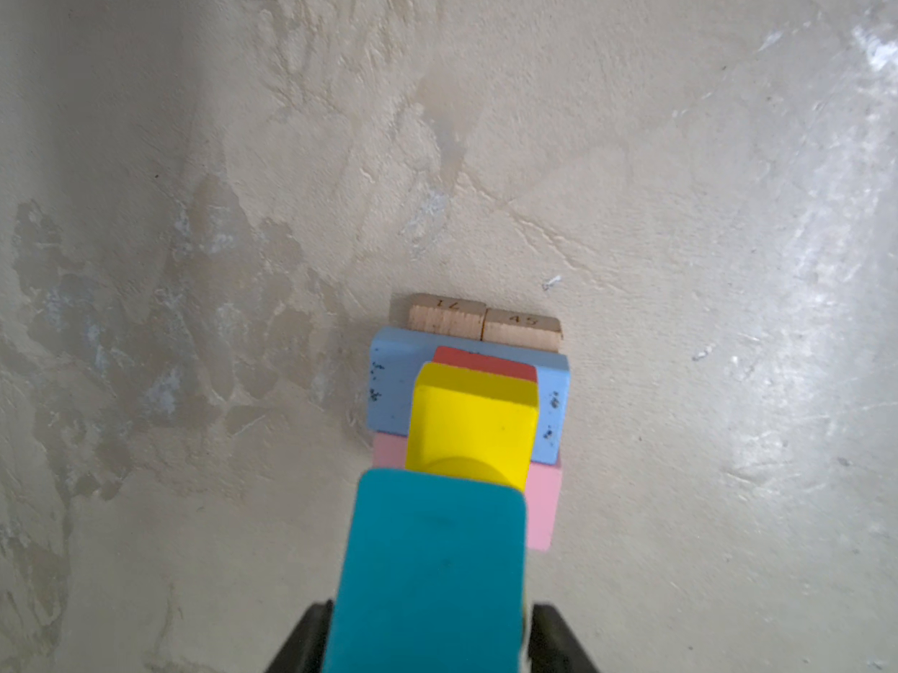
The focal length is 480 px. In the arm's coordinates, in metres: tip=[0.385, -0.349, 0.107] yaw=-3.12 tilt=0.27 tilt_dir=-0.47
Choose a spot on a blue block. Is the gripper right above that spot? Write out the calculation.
Blue block: pixel (424, 645)
Going straight down, the gripper lands at: (429, 592)
Error right in the image: about 0.003 m
Error up in the image: about 0.011 m, after correcting for the viewing angle (in raw pixels, the point is below the landing spot)
Image right, in the arm's axes = (cos(yaw), sin(yaw)) = (cos(-3.12), sin(-3.12)) = (-1.000, -0.022)
Image up, in the arm's axes = (-sin(yaw), cos(yaw)) = (0.022, -1.000)
Move = error right * image right + error up * image up = 0.003 * (-1.000, -0.022) + 0.011 * (0.022, -1.000) = (-0.003, -0.011) m
New position = tip + move = (0.385, -0.349) + (-0.003, -0.011) = (0.382, -0.360) m
Length of the move = sqrt((-0.003)^2 + (-0.011)^2) = 0.011 m
Lined up (within 0.02 m)? 0.011 < 0.02, so yes
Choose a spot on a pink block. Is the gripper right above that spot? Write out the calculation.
Pink block: pixel (390, 447)
Going straight down, the gripper lands at: (429, 592)
Error right in the image: about -0.026 m
Error up in the image: about -0.011 m, after correcting for the viewing angle (in raw pixels, the point is above the landing spot)
Image right, in the arm's axes = (cos(yaw), sin(yaw)) = (cos(-3.12), sin(-3.12)) = (-1.000, -0.022)
Image up, in the arm's axes = (-sin(yaw), cos(yaw)) = (0.022, -1.000)
Move = error right * image right + error up * image up = -0.026 * (-1.000, -0.022) + (-0.011) * (0.022, -1.000) = (0.026, 0.012) m
New position = tip + move = (0.385, -0.349) + (0.026, 0.012) = (0.411, -0.337) m
Length of the move = sqrt(0.026^2 + 0.012^2) = 0.029 m
Lined up (within 0.02 m)? 0.029 >= 0.02, so no
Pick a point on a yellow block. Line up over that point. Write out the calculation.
Yellow block: pixel (471, 432)
Going straight down, the gripper lands at: (429, 592)
Error right in the image: about 0.003 m
Error up in the image: about 0.016 m
Image right, in the arm's axes = (cos(yaw), sin(yaw)) = (cos(-3.12), sin(-3.12)) = (-1.000, -0.022)
Image up, in the arm's axes = (-sin(yaw), cos(yaw)) = (0.022, -1.000)
Move = error right * image right + error up * image up = 0.003 * (-1.000, -0.022) + 0.016 * (0.022, -1.000) = (-0.003, -0.016) m
New position = tip + move = (0.385, -0.349) + (-0.003, -0.016) = (0.382, -0.365) m
Length of the move = sqrt((-0.003)^2 + (-0.016)^2) = 0.016 m
Lined up before moving (within 0.02 m)? 0.016 < 0.02, so yes
